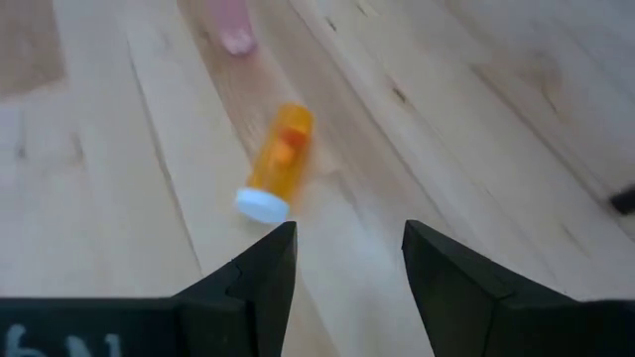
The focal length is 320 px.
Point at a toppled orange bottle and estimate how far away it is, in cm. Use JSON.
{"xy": [263, 198], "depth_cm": 14.9}
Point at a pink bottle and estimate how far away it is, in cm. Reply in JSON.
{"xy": [230, 15], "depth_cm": 19.0}
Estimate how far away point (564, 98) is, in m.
0.19
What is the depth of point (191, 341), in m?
0.04
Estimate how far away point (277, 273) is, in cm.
7.7
